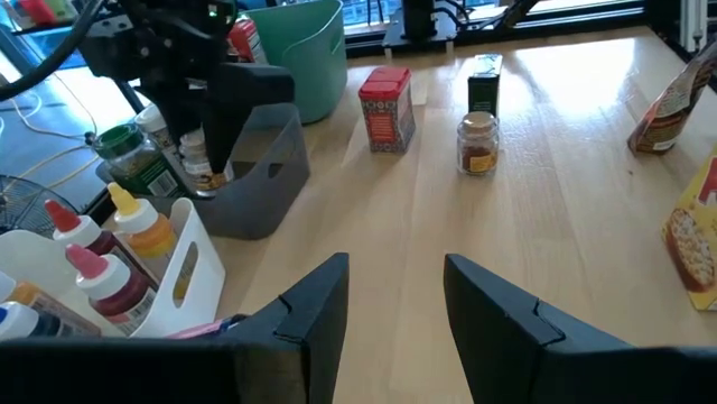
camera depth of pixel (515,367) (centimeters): 6
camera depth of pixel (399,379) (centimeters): 25
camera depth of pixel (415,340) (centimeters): 27
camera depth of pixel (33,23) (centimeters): 200
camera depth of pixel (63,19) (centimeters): 195
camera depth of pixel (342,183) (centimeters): 42
